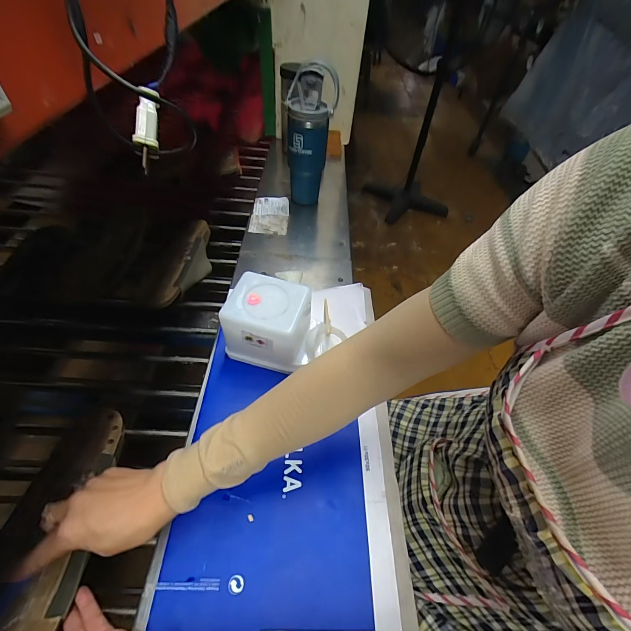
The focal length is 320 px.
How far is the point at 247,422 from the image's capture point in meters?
0.320

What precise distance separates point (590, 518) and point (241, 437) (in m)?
0.264

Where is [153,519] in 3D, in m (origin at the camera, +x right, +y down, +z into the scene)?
(-0.149, 0.187, 0.294)

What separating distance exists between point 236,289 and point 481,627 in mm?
482

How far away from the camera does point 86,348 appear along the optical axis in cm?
69.0

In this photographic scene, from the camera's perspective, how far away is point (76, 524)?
0.932ft

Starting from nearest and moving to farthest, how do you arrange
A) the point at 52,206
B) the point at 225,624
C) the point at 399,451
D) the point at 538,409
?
the point at 538,409 → the point at 225,624 → the point at 399,451 → the point at 52,206

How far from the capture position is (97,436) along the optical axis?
438mm

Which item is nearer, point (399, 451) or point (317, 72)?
point (399, 451)

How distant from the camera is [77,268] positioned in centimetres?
65.1

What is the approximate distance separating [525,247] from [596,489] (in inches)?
5.89

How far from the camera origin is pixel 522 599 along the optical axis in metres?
0.294

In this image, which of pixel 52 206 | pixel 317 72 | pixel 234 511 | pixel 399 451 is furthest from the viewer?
pixel 52 206

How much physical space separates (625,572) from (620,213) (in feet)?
0.610

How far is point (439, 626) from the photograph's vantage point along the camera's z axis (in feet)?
1.153

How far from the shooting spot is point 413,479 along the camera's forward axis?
431 millimetres

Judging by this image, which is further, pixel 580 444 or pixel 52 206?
pixel 52 206

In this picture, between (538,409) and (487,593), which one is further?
(487,593)

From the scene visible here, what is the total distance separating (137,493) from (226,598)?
5.63 inches

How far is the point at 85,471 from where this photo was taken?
40.4cm

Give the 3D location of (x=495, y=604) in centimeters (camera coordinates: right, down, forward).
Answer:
(17.8, 28.7, 31.8)

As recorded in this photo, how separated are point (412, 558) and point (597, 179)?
427 mm

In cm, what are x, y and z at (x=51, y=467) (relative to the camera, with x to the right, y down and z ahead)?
(-33.0, 18.9, 40.0)
